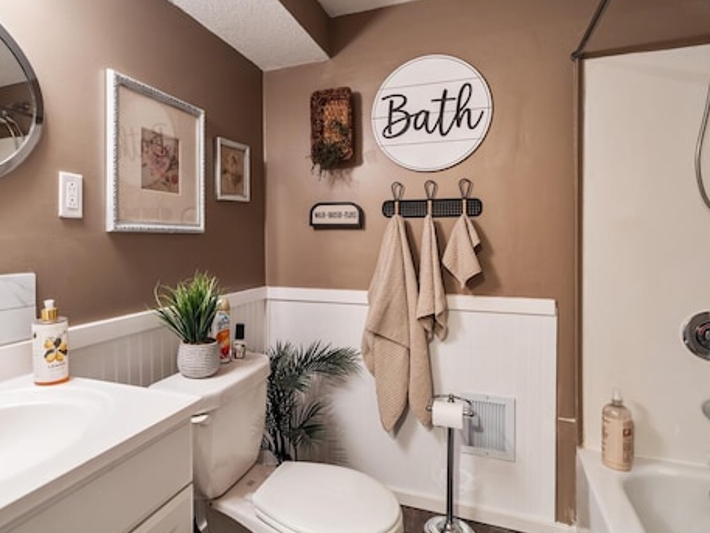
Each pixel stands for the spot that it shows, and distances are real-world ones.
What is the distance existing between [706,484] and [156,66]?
237 centimetres

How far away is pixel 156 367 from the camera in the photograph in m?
1.45

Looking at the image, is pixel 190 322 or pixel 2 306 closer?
pixel 2 306

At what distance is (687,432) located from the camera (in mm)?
1775

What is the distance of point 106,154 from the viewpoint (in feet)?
4.02

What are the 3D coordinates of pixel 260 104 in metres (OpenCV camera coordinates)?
(-0.49, -0.82, 2.14)

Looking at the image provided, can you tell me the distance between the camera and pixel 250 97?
205cm

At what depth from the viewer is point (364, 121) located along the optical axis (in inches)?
81.0

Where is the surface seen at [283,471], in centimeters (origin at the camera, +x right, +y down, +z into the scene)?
(-24, 66, 145)

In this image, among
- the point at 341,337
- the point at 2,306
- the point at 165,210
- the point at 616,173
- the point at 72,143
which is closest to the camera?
the point at 2,306

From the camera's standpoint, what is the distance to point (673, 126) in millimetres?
1714

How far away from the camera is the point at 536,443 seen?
1938 mm

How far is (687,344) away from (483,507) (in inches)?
39.8

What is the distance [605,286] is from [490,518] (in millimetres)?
1063

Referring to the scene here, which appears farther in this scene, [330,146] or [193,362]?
[330,146]

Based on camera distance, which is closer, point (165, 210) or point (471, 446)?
point (165, 210)

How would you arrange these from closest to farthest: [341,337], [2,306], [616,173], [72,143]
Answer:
[2,306]
[72,143]
[616,173]
[341,337]

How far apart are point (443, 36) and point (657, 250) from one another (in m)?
1.21

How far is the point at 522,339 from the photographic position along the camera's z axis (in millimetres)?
1930

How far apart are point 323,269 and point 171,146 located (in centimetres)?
94

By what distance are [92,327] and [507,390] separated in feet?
5.28

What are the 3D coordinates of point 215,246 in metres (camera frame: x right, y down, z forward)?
(-0.60, -0.09, 1.80)

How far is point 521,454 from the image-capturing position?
1.96 m
